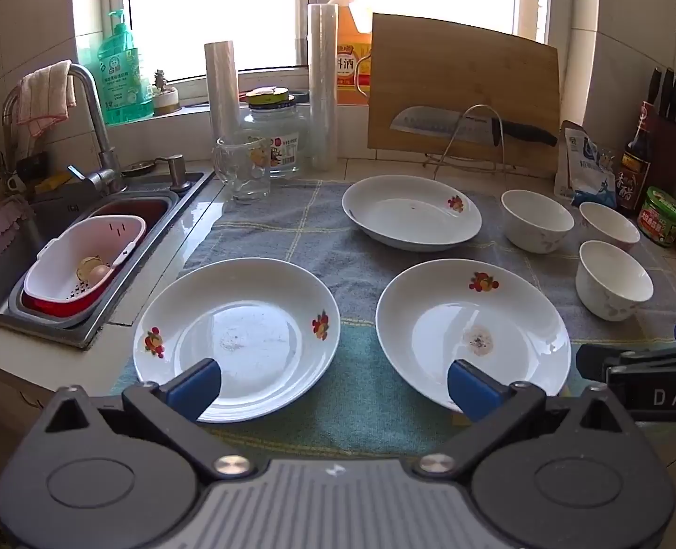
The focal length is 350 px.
what is distance of pixel (371, 255) to the camera
In cm, please. Digits only. Answer: 40.0
Locate a grey-and-teal checked towel with one point. (Use 'missing' if it's out of view.) Answer: (291, 227)
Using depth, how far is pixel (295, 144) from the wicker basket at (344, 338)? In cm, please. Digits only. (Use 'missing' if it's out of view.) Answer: missing
Let me know the depth of the pink colander. In cm, please. Digits only. (Use 'missing' if it's out of view.) Answer: 46.7
